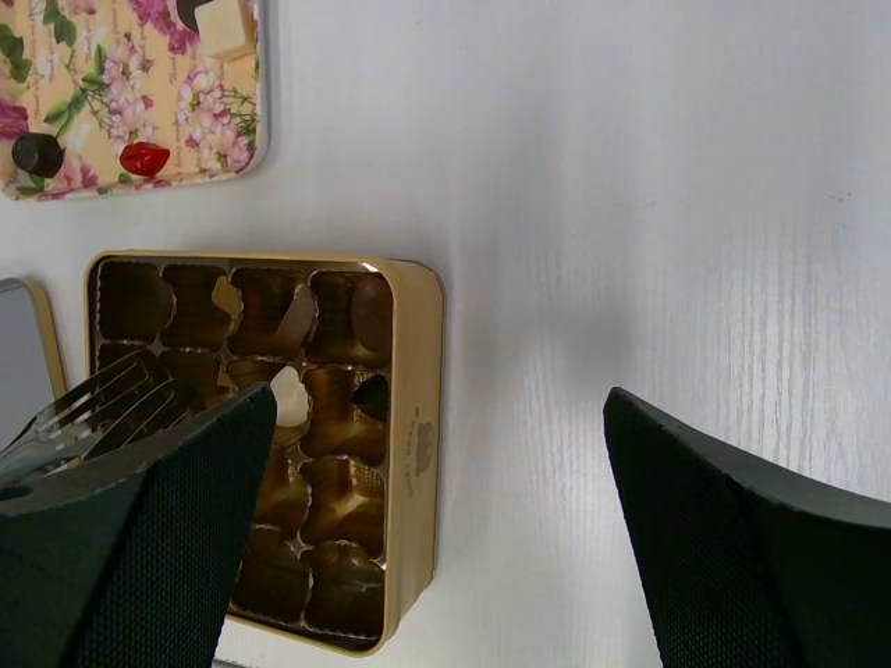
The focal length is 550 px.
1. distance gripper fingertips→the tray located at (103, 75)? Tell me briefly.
About 33.2 centimetres from the tray located at (103, 75).
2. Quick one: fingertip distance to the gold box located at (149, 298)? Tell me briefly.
About 22.3 centimetres.
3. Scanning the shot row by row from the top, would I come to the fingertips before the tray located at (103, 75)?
No.
